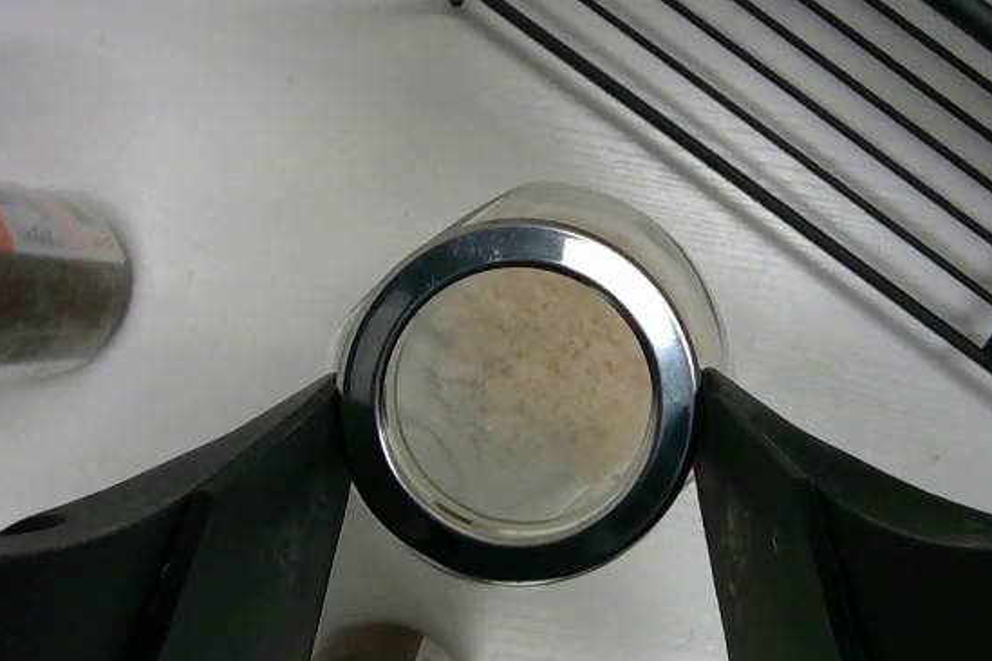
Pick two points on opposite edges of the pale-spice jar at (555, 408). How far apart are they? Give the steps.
True span ≈ 6.9 cm
Edge pixels: (406, 259), (660, 513)
Apparent span = √((660 − 406)² + (513 − 259)²) = 359 px
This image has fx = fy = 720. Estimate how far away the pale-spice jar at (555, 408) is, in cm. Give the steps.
Distance from the camera = focal length × true span ÷ apparent span = 720 × 6.9 ÷ 359 = 13.8 cm
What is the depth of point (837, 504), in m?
0.078
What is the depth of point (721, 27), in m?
0.244
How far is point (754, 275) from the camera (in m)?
0.242
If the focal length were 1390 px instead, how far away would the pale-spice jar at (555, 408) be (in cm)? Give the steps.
Distance from the camera = focal length × true span ÷ apparent span = 1390 × 6.9 ÷ 359 = 26.7 cm
